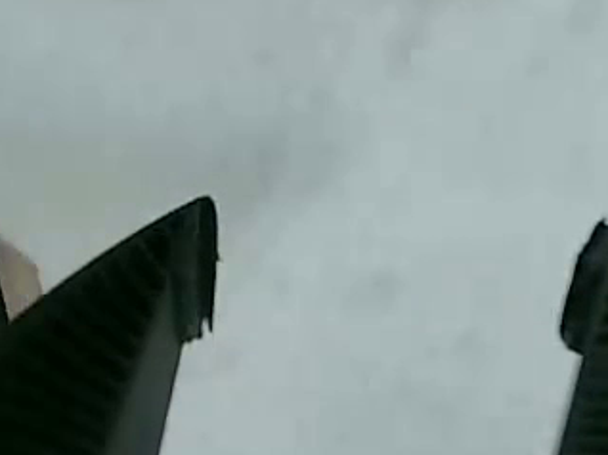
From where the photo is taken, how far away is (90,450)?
91mm

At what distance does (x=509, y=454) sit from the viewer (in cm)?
22.5

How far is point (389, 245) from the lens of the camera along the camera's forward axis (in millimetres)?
196

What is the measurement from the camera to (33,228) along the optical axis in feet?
0.634

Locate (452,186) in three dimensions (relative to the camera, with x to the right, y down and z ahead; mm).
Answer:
(32, -9, 189)

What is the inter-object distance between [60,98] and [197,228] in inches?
2.61

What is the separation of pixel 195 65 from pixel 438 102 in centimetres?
5.1

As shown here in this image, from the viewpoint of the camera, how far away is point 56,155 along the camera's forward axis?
18.4 centimetres

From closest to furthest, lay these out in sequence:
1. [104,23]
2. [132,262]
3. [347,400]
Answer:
1. [132,262]
2. [104,23]
3. [347,400]

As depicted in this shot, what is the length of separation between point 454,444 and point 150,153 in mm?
107

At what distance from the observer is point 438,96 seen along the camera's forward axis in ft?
0.586

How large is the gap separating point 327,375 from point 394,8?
0.092 m

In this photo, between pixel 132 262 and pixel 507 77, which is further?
pixel 507 77

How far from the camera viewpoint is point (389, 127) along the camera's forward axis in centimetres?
18.2

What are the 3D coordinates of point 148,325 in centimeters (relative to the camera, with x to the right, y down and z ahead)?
(-2.0, 1.2, 11.0)

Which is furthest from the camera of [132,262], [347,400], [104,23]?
[347,400]

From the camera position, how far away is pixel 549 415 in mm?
219

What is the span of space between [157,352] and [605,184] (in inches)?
4.56

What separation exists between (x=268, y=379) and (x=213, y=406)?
16mm

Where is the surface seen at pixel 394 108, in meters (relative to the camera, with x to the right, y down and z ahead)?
(0.019, -0.025, 0.180)

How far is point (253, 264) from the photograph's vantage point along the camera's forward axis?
198mm

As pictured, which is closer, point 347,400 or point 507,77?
point 507,77
